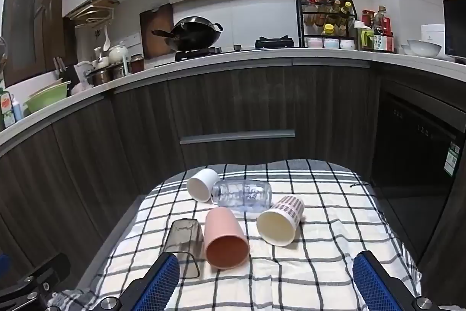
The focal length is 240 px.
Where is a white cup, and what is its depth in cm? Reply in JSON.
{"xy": [276, 224], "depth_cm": 41.6}
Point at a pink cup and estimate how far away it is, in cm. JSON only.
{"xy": [225, 243], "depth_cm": 39.3}
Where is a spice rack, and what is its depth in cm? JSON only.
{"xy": [301, 12], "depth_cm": 107.2}
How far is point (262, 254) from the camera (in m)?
0.414
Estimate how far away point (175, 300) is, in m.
0.330
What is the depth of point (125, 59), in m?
1.251
